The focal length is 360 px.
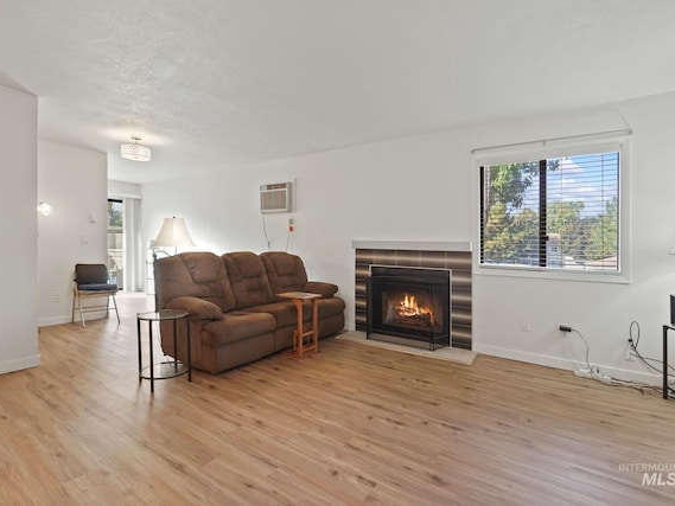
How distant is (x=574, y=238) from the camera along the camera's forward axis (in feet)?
11.7

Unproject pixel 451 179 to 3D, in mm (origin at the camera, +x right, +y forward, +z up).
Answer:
(1273, 4114, 827)

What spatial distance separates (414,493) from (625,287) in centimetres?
278

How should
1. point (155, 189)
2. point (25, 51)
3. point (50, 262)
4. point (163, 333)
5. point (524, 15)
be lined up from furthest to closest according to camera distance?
1. point (155, 189)
2. point (50, 262)
3. point (163, 333)
4. point (25, 51)
5. point (524, 15)

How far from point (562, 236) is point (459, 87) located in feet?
5.89

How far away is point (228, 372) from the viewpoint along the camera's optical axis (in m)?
3.31

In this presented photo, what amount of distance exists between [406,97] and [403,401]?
8.34 feet

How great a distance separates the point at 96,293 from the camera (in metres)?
4.97

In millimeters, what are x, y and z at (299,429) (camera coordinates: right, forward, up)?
(-248, 2331, -1140)

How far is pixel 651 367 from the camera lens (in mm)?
3181

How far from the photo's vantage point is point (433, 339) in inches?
162

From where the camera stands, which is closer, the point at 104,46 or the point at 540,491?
the point at 540,491

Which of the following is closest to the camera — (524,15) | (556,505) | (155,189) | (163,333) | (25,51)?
(556,505)

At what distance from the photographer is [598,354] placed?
11.1 ft

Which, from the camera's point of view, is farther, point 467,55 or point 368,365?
point 368,365

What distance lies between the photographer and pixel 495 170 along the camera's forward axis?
3.96 metres

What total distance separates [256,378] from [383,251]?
221 centimetres

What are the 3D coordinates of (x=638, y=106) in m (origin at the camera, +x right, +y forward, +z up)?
(2.59, 3.21, 1.27)

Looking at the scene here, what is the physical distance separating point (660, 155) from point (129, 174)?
7633mm

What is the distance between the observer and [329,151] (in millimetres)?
5049

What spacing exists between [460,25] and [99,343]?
4718mm

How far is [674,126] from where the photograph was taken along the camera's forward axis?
3.09 m

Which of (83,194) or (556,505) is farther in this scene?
(83,194)
